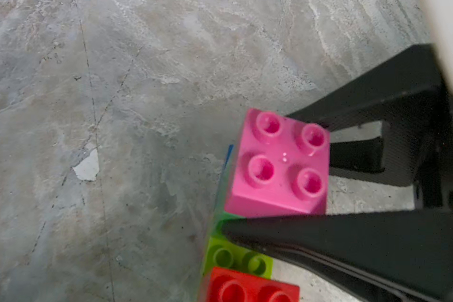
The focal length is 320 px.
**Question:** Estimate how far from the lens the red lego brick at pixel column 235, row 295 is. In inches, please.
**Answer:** 4.4 inches

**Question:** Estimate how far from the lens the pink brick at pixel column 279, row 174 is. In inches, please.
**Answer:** 4.2 inches

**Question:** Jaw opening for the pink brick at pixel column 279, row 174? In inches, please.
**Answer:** 1.3 inches

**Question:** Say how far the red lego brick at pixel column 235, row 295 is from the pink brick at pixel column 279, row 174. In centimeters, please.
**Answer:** 4.3 centimeters

